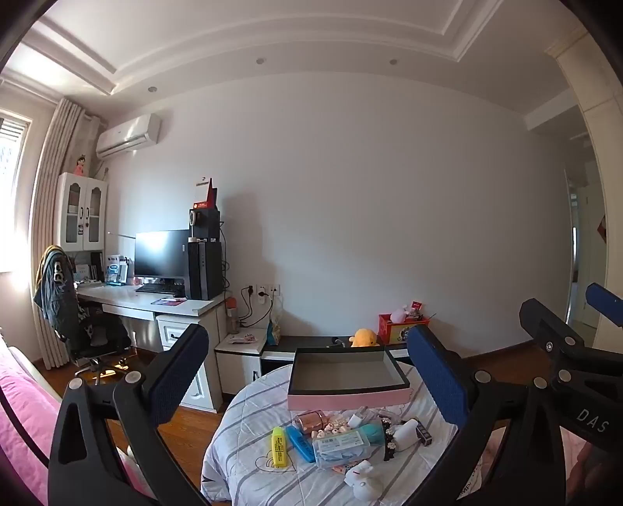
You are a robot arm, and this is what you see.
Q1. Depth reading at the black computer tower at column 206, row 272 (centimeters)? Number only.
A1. 139.1

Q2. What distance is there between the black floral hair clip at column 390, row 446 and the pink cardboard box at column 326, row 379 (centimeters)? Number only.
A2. 30.8

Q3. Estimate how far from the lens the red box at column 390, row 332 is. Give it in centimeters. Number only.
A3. 147.8

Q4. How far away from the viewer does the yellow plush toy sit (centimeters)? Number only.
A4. 141.4

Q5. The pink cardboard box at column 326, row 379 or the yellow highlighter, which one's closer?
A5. yellow highlighter

